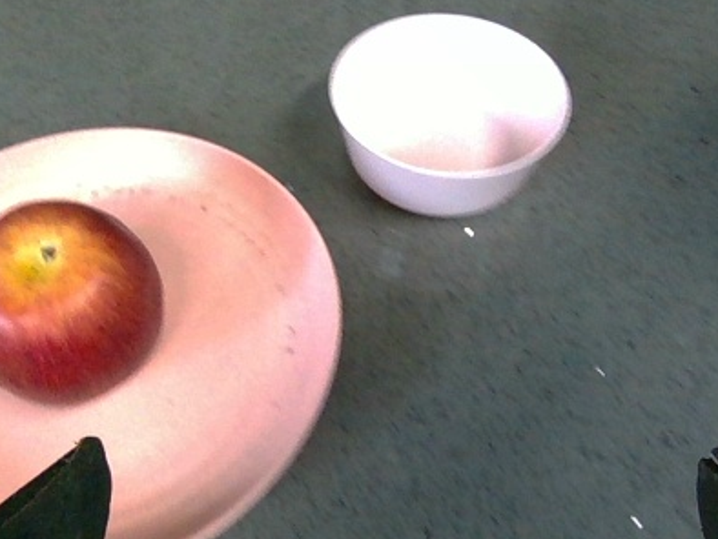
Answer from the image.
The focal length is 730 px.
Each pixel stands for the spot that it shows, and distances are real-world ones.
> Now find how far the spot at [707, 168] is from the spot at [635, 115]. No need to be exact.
52 millimeters
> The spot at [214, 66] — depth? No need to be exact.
446 millimeters
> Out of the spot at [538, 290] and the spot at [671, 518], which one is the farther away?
The spot at [538, 290]
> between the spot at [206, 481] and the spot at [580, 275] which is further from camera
The spot at [580, 275]
